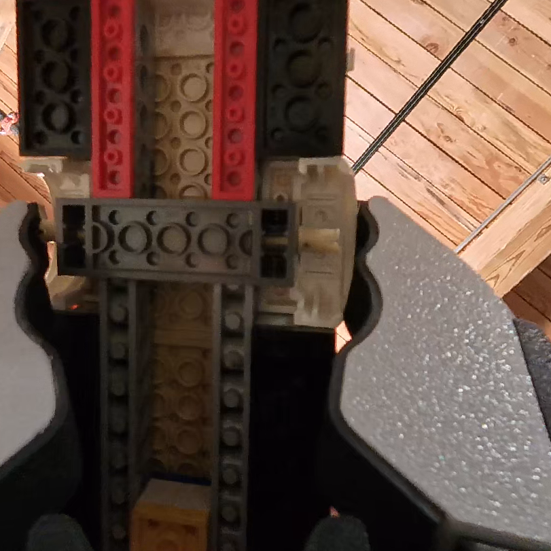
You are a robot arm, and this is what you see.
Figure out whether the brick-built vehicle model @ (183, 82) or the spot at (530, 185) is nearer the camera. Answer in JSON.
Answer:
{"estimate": "brick-built vehicle model @ (183, 82)"}
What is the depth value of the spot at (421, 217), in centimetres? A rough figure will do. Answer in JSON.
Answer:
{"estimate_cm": 243}
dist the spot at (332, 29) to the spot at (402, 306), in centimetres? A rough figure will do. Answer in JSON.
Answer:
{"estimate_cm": 5}
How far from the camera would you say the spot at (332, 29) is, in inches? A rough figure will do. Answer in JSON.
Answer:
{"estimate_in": 4}
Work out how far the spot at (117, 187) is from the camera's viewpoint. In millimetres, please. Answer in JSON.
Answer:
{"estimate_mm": 109}
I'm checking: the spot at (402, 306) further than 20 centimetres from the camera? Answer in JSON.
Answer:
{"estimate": false}
